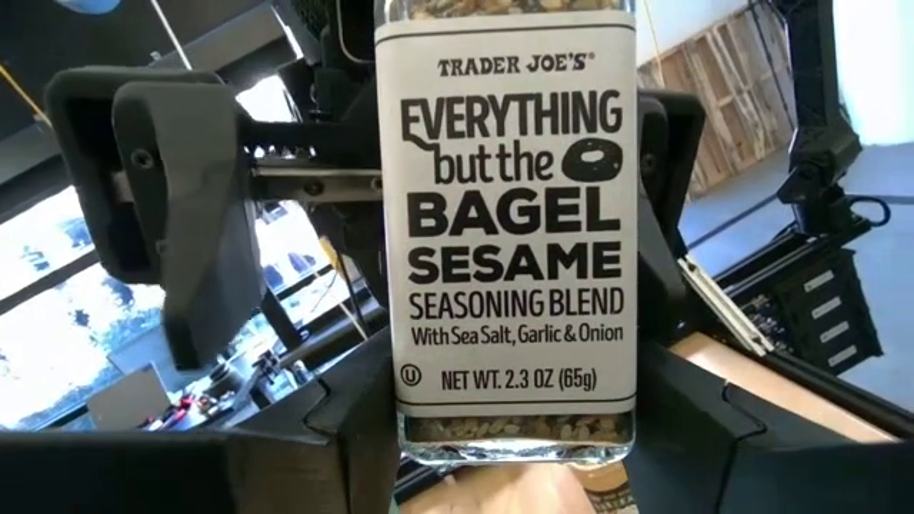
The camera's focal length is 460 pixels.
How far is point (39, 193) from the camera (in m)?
2.838
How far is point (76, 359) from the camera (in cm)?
302.9
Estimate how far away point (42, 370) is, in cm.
300.0
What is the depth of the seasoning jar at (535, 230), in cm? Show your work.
Actual size ≈ 4.2 cm
Edges: (388, 232), (636, 229)
Size in pixels = √((636 - 388)² + (232 - 229)²) = 248 px
Distance from the camera = focal length · actual size / size in pixels = 460 · 4.2 / 248 = 7.8 cm
